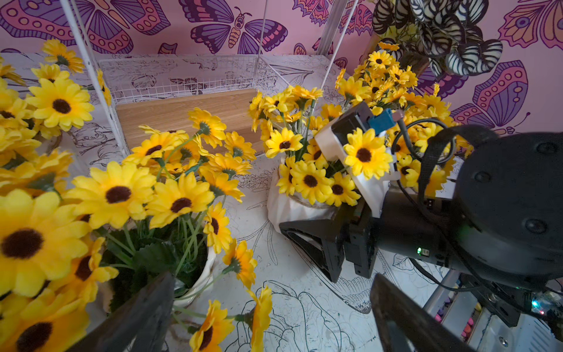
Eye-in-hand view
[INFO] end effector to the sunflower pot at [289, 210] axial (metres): 0.11
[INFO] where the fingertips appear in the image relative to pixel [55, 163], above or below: below
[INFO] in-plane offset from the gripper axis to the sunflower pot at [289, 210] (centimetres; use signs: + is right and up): +2, -4
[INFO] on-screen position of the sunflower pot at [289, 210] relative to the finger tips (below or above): above
